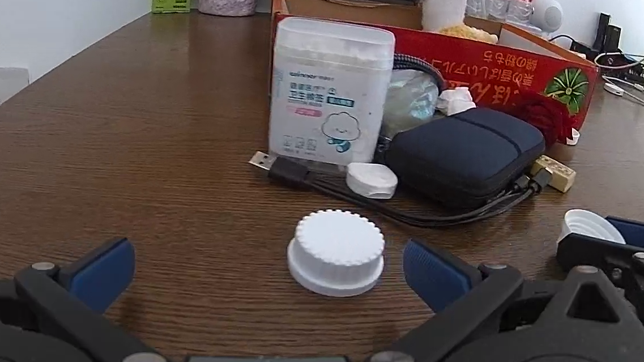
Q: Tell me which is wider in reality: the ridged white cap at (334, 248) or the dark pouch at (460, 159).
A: the dark pouch
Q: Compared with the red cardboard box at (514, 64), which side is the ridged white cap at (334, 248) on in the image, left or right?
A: left
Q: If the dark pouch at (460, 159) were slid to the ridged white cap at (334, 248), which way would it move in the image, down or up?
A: down
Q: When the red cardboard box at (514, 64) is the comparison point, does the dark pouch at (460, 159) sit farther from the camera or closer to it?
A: closer
